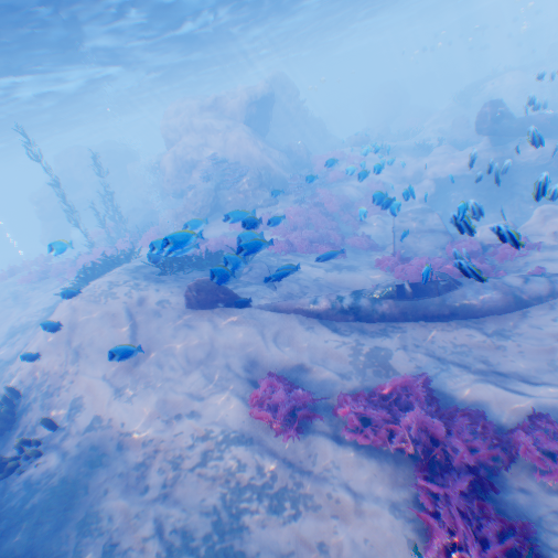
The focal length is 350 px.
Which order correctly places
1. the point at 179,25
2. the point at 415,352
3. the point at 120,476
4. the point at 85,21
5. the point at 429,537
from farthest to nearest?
1. the point at 179,25
2. the point at 85,21
3. the point at 415,352
4. the point at 120,476
5. the point at 429,537

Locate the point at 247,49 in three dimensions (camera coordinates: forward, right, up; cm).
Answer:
(3288, -293, 2161)

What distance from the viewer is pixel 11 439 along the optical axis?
344 inches

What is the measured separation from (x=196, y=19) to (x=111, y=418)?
74.0ft

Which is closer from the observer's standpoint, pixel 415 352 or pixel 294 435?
pixel 294 435

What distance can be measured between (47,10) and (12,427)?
15.7 metres

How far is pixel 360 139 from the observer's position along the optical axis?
97.1ft

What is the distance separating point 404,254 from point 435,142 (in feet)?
70.2

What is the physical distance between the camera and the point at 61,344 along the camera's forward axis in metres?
10.0

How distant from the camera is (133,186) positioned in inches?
1422

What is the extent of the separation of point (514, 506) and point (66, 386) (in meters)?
9.72

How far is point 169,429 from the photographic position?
24.4 feet

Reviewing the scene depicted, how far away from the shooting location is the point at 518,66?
3545 centimetres

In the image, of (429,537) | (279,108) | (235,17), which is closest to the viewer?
(429,537)

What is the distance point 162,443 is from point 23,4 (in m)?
16.6

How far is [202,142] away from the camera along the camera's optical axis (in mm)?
25025

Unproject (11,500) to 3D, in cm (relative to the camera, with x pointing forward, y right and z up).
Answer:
(703, -522, -432)

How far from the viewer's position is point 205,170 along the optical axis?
22379 millimetres

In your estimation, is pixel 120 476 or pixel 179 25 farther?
pixel 179 25

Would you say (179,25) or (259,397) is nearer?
(259,397)

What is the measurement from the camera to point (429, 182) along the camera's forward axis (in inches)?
851

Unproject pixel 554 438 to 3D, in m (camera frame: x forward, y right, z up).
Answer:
(5.98, 4.69, -2.71)

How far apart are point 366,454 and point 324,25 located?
39.7 metres
